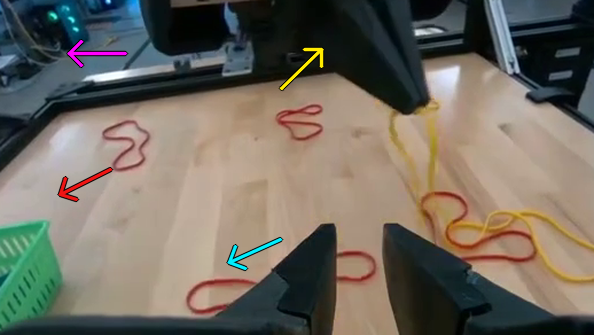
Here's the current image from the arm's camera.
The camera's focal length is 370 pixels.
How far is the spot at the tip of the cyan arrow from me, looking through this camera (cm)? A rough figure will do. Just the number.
32
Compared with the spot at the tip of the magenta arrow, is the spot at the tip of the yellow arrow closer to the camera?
yes
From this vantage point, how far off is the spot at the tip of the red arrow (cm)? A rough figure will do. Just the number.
45
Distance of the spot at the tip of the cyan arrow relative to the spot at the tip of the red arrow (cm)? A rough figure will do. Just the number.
26
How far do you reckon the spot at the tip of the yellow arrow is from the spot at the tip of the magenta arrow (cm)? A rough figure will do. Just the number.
474
